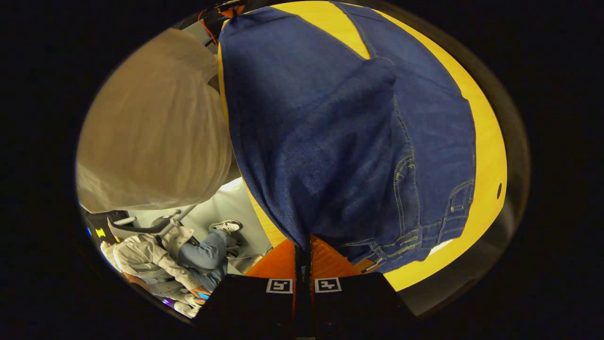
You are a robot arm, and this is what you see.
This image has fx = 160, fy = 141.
Identify whichever of pixel 341,211 and pixel 200,221 lies farther from the camera.
Pixel 200,221.
How far apart, point to point, are pixel 278,146 and pixel 198,224 in inches? A rough figure will do.
58 in.
Is distance camera to pixel 289,131 smaller than 8 in?
Yes.
Range to pixel 364,235 in inches? A rough figure will do.
6 in.
Has pixel 423,224 got more than 10 in of space between it and the camera?
No.
